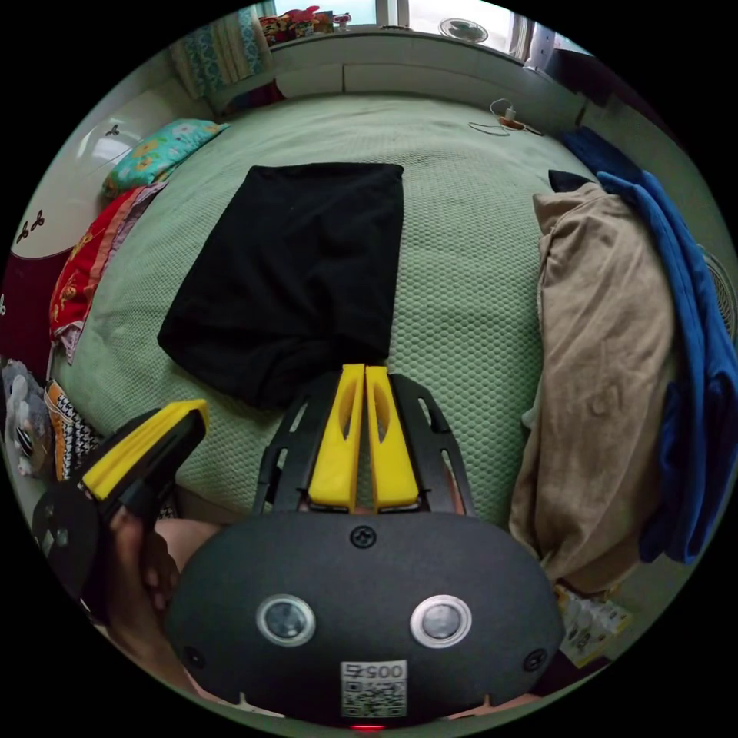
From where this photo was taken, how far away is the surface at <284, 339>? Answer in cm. 18.6 centimeters
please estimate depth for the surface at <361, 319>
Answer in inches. 6.9 inches
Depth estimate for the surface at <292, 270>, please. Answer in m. 0.189 meters
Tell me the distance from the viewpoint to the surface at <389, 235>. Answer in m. 0.200 meters
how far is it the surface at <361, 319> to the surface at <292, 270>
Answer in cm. 9.0 centimeters
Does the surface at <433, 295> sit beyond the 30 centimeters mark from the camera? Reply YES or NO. NO
